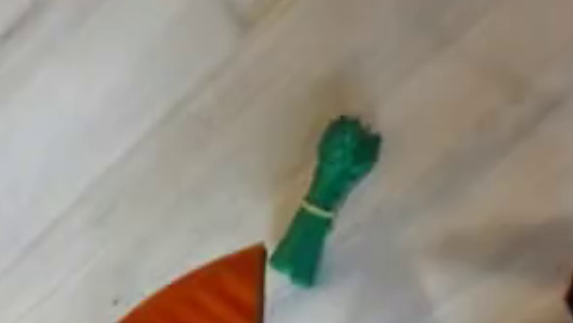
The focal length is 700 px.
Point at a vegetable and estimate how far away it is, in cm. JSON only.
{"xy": [320, 204], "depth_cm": 39.2}
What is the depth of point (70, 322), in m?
0.477
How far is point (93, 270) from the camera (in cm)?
47.3
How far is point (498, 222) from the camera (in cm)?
37.7
